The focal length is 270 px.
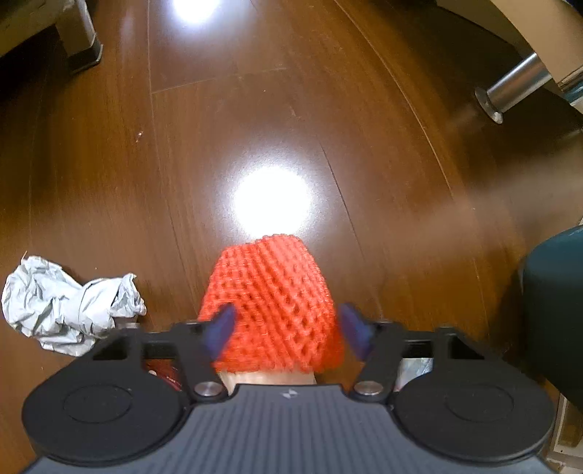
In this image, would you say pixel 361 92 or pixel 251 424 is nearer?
pixel 251 424

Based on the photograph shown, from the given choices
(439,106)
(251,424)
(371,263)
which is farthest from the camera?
(439,106)

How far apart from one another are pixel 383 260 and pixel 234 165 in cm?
15.2

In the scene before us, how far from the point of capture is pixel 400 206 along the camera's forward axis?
0.810 ft

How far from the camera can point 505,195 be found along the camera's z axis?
302 mm

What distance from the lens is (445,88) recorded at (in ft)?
1.00

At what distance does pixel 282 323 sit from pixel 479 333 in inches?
10.62

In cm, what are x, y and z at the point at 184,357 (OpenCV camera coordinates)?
(-3.1, 3.5, 7.2)

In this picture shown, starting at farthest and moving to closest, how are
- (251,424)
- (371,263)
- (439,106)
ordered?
(439,106), (371,263), (251,424)

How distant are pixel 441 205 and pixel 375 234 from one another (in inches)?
3.77

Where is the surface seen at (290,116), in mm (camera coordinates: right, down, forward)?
(0, -112, 234)

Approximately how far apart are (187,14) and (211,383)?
1.179ft

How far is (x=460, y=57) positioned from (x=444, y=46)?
0.04 meters

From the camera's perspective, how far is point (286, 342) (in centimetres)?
12.2

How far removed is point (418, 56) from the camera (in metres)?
0.30

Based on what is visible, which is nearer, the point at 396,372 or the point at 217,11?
the point at 396,372

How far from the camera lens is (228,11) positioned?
0.24 m

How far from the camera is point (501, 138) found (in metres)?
0.33

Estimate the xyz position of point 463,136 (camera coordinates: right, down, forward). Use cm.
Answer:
(23.0, -13.6, 29.5)

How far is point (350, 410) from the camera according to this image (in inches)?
2.05

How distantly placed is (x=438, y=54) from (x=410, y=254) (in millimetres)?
349

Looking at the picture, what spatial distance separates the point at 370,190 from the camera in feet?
0.79

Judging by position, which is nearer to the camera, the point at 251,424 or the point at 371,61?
the point at 251,424
